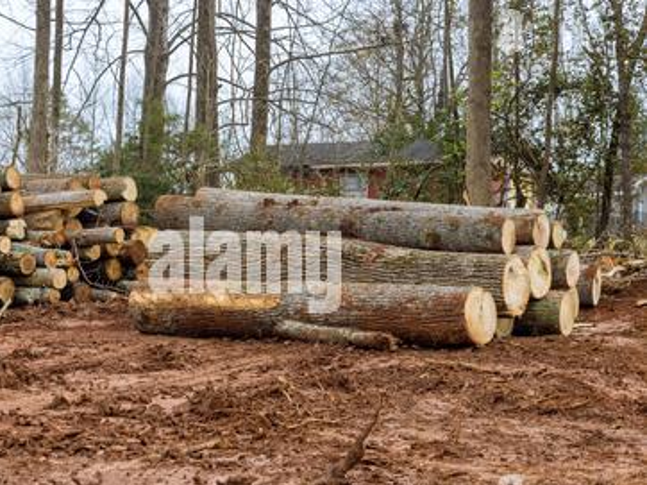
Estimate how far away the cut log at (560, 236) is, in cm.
968.0
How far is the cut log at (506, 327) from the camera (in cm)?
861.7
